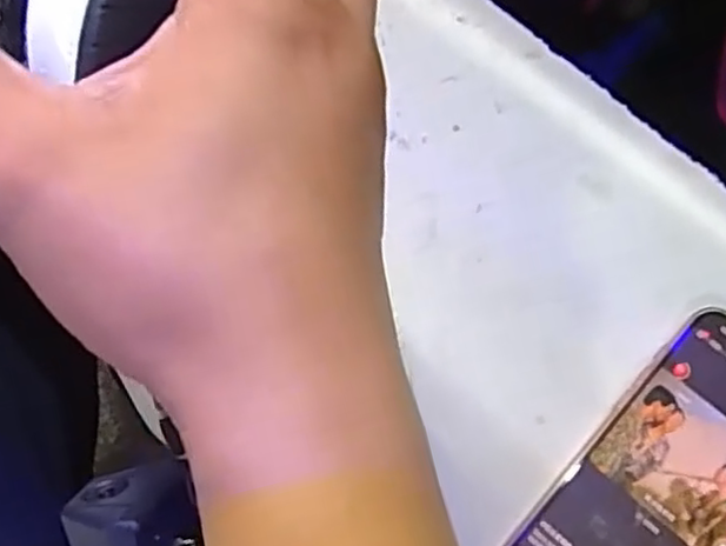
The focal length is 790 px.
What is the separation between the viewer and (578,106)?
416mm

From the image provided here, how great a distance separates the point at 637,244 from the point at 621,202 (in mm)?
23

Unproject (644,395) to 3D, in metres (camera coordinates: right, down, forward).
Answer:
(0.126, 0.056, 0.346)

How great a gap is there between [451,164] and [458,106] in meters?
0.03

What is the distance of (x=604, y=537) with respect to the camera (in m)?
0.33

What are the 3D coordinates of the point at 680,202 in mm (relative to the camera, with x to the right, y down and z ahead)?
(159, -34, 394)

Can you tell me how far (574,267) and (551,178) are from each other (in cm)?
4.9

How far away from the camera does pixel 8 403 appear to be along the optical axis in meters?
0.53

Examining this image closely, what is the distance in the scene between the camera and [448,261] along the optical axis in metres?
0.38

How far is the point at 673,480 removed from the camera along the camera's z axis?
1.090 ft

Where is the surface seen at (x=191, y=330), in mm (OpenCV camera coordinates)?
(-32, 11, 147)

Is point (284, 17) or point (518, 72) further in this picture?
point (518, 72)

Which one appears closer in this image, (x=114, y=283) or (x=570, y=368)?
(x=114, y=283)

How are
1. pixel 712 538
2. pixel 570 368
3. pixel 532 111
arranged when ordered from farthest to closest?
pixel 532 111 → pixel 570 368 → pixel 712 538

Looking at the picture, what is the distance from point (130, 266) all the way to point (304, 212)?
1.36 inches

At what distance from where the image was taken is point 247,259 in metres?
0.15

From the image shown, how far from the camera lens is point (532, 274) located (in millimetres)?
384

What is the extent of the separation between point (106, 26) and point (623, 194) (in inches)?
11.75

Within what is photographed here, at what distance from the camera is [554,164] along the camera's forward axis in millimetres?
404

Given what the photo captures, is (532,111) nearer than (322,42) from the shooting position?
No

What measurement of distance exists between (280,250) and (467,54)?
1.002ft

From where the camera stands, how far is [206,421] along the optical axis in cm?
15.0

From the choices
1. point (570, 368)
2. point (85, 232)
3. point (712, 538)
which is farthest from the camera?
point (570, 368)
